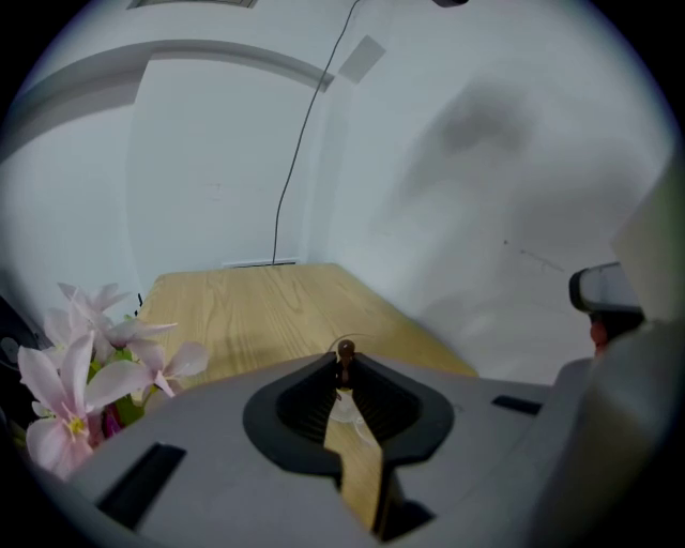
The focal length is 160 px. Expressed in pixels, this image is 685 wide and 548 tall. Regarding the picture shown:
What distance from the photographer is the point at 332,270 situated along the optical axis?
0.60 m

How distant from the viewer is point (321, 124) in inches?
19.05

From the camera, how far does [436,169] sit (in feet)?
1.04

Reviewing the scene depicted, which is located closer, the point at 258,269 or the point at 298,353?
the point at 298,353

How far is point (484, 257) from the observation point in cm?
27.1

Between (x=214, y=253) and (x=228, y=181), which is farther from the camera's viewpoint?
(x=214, y=253)

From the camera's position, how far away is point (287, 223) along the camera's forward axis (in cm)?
61.5

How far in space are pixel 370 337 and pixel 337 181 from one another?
1.919ft

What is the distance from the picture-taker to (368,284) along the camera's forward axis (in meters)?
0.55

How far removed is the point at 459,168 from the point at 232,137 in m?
0.65

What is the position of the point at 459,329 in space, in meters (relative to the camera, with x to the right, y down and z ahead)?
(0.281, 0.134, 0.324)

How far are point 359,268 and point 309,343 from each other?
1.150ft

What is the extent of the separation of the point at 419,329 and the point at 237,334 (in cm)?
41.8

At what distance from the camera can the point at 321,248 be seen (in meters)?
0.72

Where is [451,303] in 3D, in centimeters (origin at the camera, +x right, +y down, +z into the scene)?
(26.0, 7.2, 33.9)

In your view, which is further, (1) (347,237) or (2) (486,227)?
(1) (347,237)

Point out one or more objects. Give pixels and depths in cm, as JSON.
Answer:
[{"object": "brown-knobbed spoon", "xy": [345, 352], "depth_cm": 10.7}]

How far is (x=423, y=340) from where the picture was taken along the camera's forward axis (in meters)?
0.35
